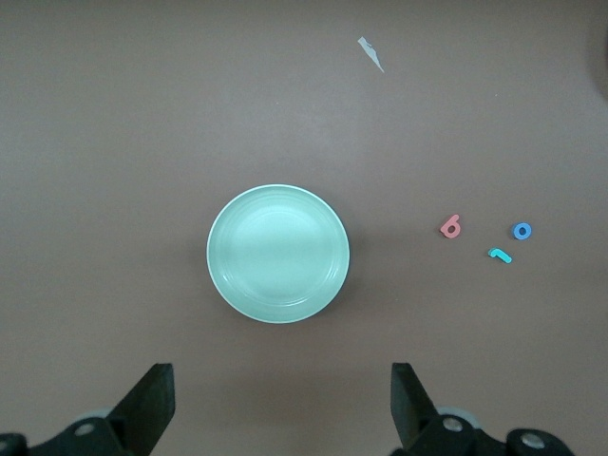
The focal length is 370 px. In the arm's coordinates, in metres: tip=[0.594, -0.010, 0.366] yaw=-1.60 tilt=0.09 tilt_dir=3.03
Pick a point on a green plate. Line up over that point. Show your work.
Green plate: at (277, 244)
Spot straight below the gripper: (301, 229)
Offset right in the image ≈ -0.034 m
Offset up in the image ≈ -0.022 m
Image right, in the arm's axes = (cos(yaw), sin(yaw)) = (cos(-1.60), sin(-1.60)) = (-0.029, -1.000)
Image up, in the arm's axes = (-sin(yaw), cos(yaw)) = (1.000, -0.029)
Move = offset right × image right + offset up × image up = -0.034 × (-0.029, -1.000) + (-0.022) × (1.000, -0.029) = (-0.021, 0.035) m
Goal = tip + move = (0.594, -0.010) + (-0.021, 0.035) = (0.573, 0.025) m
Length of the move = √((-0.021)² + 0.035²) = 0.041 m
Already lined up (within 0.02 m)? 0.041 ≥ 0.02, so no
